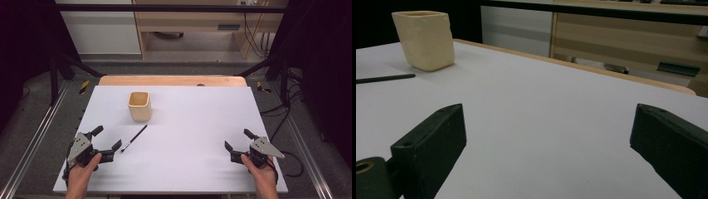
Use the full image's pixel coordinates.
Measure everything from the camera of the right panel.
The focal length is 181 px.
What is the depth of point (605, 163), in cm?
19.0
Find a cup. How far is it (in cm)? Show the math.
Location: (425, 39)
Edges: (401, 44), (451, 35)
Span in the image = sqrt((451 - 401)^2 + (44 - 35)^2) = 51 px
True span ≈ 10.1 cm
Distance from the camera = focal length * true span / span in the image = 181 * 10.1 / 51 = 35.8 cm
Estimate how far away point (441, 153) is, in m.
0.07
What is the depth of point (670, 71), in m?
1.22
